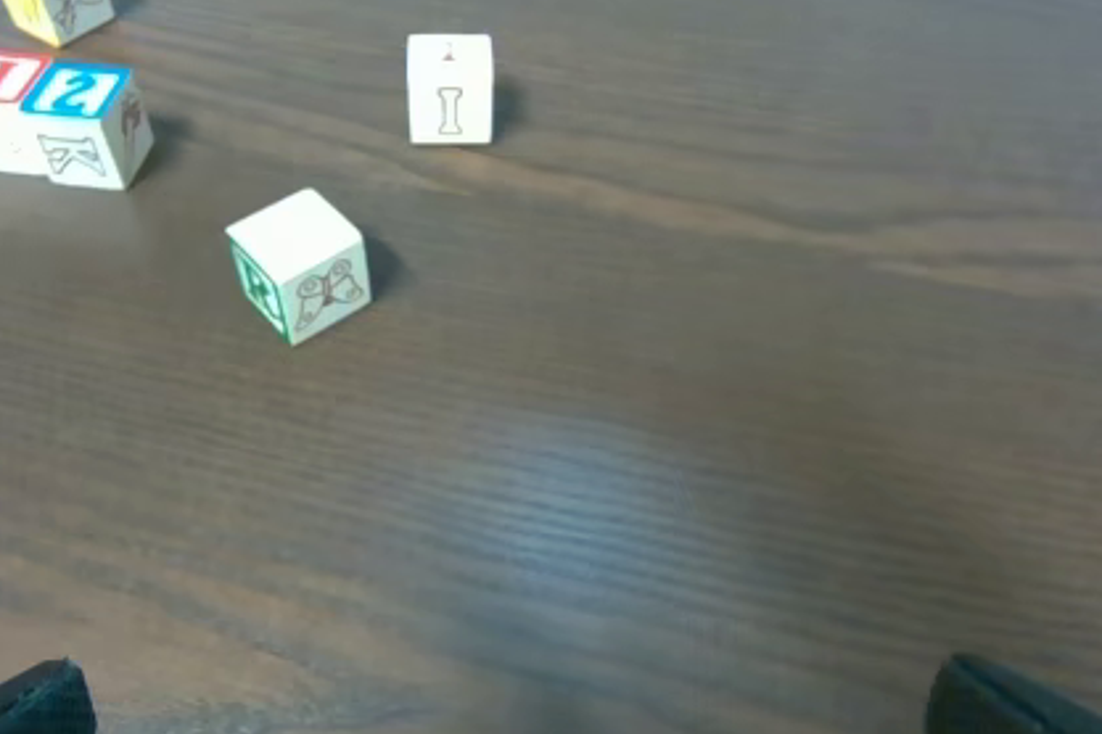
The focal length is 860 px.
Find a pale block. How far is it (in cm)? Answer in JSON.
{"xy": [447, 59], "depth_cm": 30.3}
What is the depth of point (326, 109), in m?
0.334
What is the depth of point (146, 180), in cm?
30.7
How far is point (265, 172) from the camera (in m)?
0.311
